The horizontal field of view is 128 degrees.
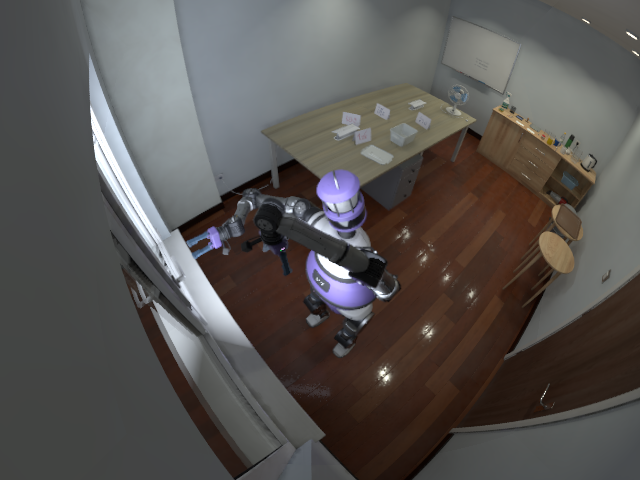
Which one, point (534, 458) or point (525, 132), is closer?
point (534, 458)

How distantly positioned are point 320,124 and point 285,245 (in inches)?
89.07

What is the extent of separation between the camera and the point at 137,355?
105 millimetres

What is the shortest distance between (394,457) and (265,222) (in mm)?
2006

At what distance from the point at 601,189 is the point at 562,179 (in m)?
0.72

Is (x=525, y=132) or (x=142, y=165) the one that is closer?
(x=142, y=165)

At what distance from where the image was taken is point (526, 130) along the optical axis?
301.7 centimetres

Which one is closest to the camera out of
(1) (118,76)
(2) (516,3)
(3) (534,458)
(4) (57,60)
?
(4) (57,60)

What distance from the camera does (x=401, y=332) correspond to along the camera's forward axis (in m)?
2.25

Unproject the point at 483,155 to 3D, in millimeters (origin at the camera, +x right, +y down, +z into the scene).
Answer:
(2568, -1327, 3860)

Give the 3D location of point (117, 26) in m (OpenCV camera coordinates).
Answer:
(-1.324, -1.395, 1.161)

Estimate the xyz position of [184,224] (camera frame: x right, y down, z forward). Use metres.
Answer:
(-1.411, -0.161, 2.753)

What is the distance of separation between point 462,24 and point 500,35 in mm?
645

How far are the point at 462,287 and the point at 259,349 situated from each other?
1.94 meters

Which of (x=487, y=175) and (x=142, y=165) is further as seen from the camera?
(x=487, y=175)

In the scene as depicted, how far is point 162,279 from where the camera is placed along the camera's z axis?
886 mm

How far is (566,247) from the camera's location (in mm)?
1954

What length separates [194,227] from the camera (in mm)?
2847

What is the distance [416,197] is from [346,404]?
2.36 metres

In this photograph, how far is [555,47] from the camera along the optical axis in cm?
226.1

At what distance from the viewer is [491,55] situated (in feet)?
10.20

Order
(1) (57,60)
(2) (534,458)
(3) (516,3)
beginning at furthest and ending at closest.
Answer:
(3) (516,3)
(2) (534,458)
(1) (57,60)

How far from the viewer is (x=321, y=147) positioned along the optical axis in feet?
8.13
